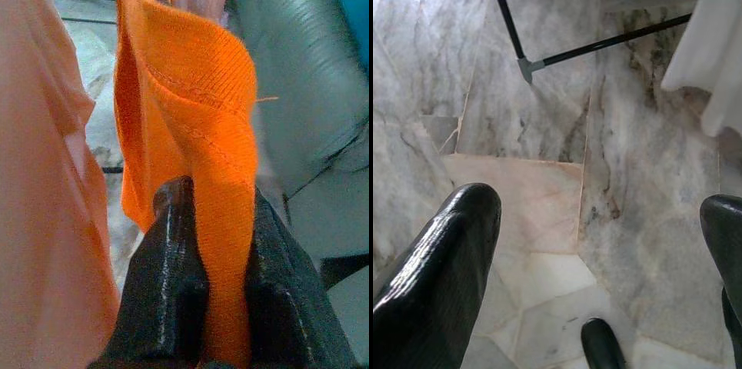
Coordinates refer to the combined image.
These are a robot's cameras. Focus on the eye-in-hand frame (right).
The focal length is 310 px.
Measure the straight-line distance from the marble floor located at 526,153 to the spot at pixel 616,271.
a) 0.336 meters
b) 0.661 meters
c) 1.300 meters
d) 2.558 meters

a

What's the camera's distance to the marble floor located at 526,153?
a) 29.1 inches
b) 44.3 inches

a

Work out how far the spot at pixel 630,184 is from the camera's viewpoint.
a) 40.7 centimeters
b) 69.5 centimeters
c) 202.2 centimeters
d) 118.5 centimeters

b

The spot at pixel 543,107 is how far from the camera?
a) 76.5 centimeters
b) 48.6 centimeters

a

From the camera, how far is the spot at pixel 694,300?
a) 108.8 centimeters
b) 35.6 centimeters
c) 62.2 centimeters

c

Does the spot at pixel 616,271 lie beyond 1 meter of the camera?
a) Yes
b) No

b

